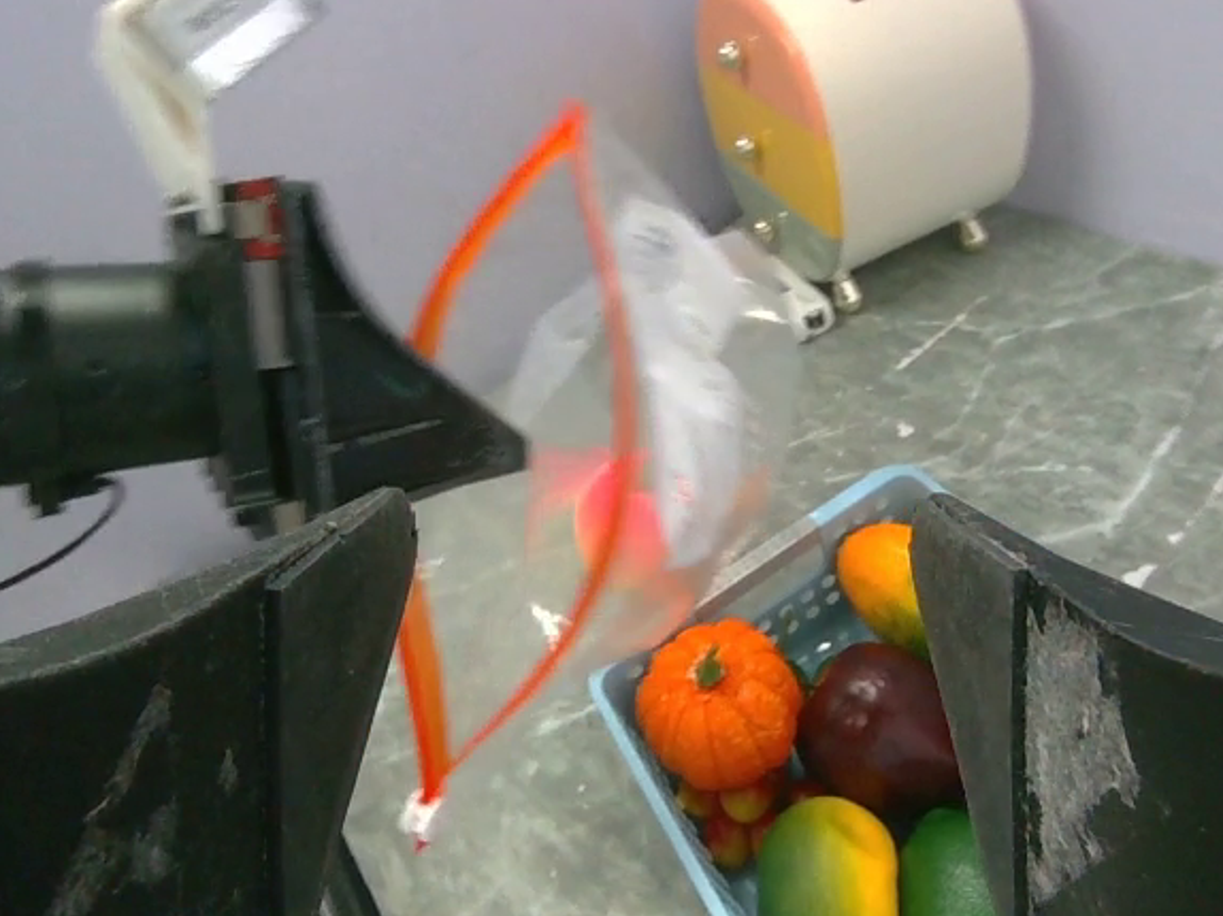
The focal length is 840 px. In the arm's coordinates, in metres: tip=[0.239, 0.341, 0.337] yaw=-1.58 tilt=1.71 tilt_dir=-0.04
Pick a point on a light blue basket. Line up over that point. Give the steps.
Light blue basket: at (802, 610)
Going straight down, the gripper lands: below the picture
Gap right in the picture ~ -0.015 m
Gap up in the picture ~ 0.173 m
Picture right, in the arm's axes = (cos(yaw), sin(yaw)) = (cos(-1.58), sin(-1.58)) = (-0.009, -1.000)
Picture up, in the arm's axes = (-sin(yaw), cos(yaw)) = (1.000, -0.009)
Move = gap right * picture right + gap up * picture up = -0.015 * (-0.009, -1.000) + 0.173 * (1.000, -0.009) = (0.173, 0.013) m
Target = tip + move = (0.239, 0.341) + (0.173, 0.013) = (0.412, 0.354) m
Length of the move = sqrt(0.173**2 + 0.013**2) = 0.173 m
Lined up before the move (within 0.02 m)? 0.173 >= 0.02, so no
